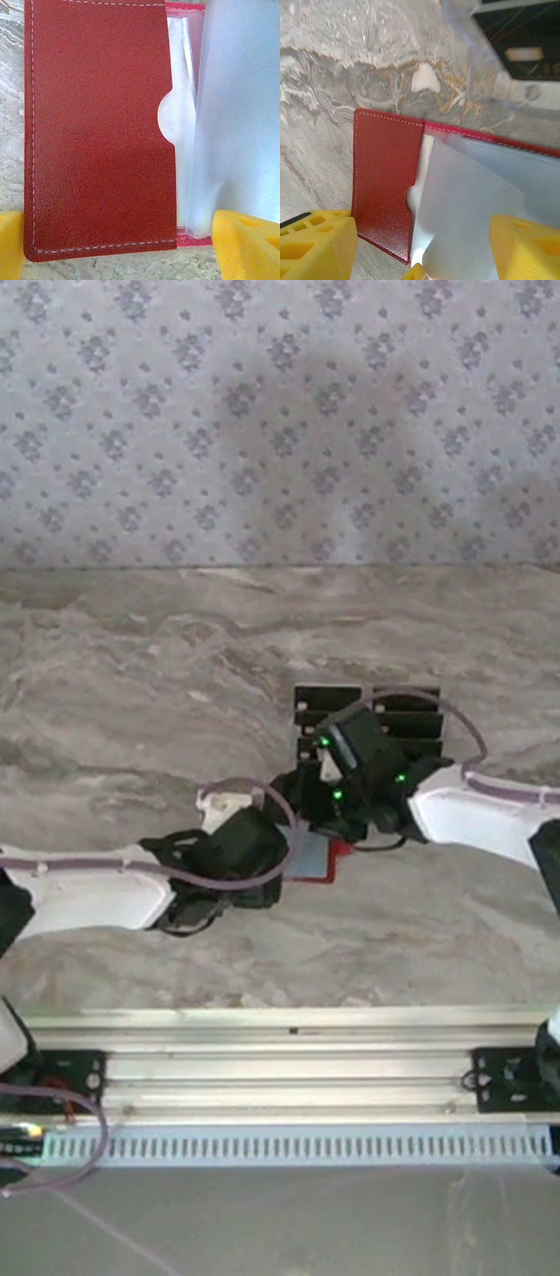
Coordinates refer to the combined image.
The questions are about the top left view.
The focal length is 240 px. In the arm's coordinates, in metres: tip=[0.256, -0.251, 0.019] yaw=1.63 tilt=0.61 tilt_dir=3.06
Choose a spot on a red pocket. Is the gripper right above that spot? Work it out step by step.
Red pocket: at (102, 72)
Where the gripper would land: (120, 223)
Gap right in the image ≈ -0.007 m
Gap up in the image ≈ 0.060 m
Image right, in the arm's axes = (cos(yaw), sin(yaw)) = (cos(1.63), sin(1.63)) = (-0.059, 0.998)
Image up, in the arm's axes = (-sin(yaw), cos(yaw)) = (-0.998, -0.059)
Move = gap right × image right + gap up × image up = -0.007 × (-0.059, 0.998) + 0.060 × (-0.998, -0.059) = (-0.059, -0.011) m
Target = tip + move = (0.256, -0.251) + (-0.059, -0.011) = (0.197, -0.262) m
Length of the move = √((-0.059)² + (-0.011)²) = 0.060 m
Lined up (within 0.02 m)? 0.060 ≥ 0.02, so no
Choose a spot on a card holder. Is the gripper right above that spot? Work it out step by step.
Card holder: at (96, 182)
Where the gripper would land: (120, 223)
Gap right in the image ≈ -0.010 m
Gap up in the image ≈ 0.016 m
Image right, in the arm's axes = (cos(yaw), sin(yaw)) = (cos(1.63), sin(1.63)) = (-0.059, 0.998)
Image up, in the arm's axes = (-sin(yaw), cos(yaw)) = (-0.998, -0.059)
Move = gap right × image right + gap up × image up = -0.010 × (-0.059, 0.998) + 0.016 × (-0.998, -0.059) = (-0.015, -0.011) m
Target = tip + move = (0.256, -0.251) + (-0.015, -0.011) = (0.241, -0.262) m
Length of the move = √((-0.015)² + (-0.011)²) = 0.019 m
Lined up (within 0.02 m)? 0.019 < 0.02, so yes
